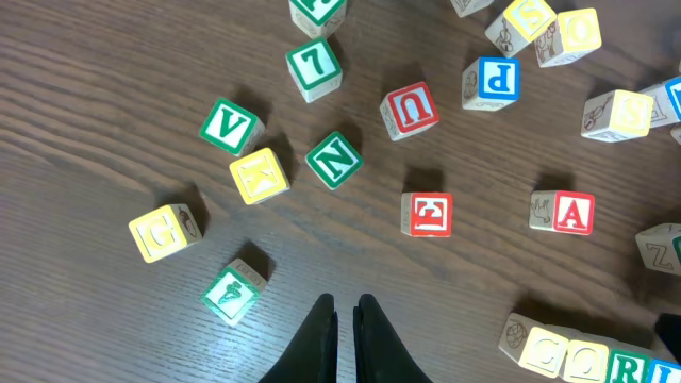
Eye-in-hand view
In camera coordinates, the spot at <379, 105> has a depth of 26.8 cm.
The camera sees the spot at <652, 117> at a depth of 26.8 cm.
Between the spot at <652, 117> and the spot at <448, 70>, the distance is 16.4 cm.
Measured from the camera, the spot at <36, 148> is 25.2 cm away.
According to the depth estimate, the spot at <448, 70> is 27.2 cm from the camera.
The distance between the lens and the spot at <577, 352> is 24.2 cm.
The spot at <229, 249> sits 25.9 cm from the camera.
